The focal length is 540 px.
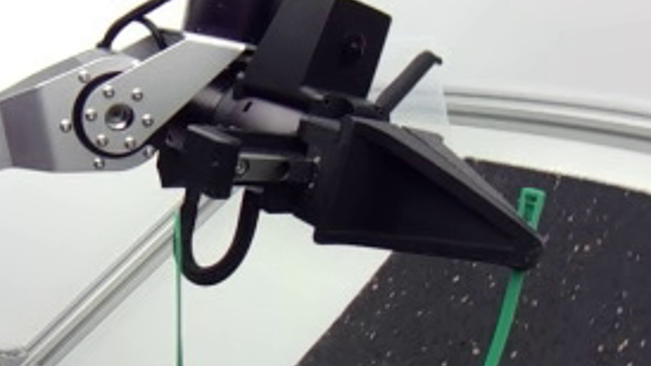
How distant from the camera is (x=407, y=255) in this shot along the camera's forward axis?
58.7cm

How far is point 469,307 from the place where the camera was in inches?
19.74

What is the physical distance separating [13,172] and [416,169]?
2.080 feet

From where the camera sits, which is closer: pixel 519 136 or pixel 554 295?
pixel 554 295

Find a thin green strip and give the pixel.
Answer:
(179,314)

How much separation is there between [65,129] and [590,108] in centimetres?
61.7

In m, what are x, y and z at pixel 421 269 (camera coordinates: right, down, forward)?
(0.104, 0.089, 0.565)

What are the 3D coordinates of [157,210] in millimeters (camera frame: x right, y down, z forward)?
(-260, 41, 815)

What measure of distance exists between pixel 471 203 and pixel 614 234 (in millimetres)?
396

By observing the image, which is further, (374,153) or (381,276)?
(381,276)

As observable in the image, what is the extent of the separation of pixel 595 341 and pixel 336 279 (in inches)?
12.11

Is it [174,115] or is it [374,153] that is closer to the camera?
[374,153]

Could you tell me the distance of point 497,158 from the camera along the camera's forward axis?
0.68 metres

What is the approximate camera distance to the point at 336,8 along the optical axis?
0.22m

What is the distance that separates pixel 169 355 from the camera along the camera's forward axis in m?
0.62

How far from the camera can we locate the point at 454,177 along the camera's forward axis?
19.0 centimetres

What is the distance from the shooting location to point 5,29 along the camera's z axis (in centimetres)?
61.2

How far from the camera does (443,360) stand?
465 mm
